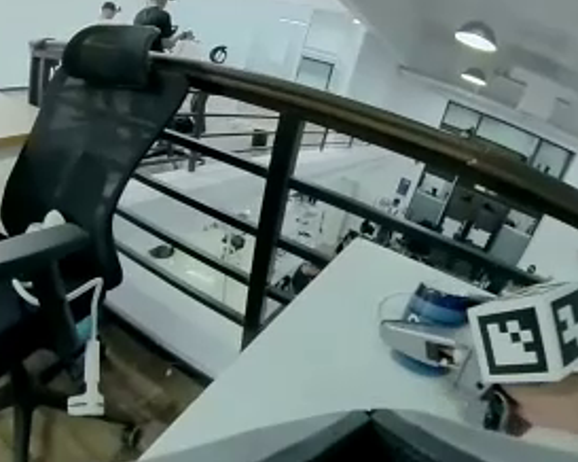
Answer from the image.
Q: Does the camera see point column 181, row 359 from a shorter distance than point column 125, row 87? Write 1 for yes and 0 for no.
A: 0
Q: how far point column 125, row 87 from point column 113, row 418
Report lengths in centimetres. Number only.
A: 96.7
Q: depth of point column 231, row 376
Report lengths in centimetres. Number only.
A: 29.4
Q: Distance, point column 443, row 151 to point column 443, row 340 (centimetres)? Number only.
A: 45.0
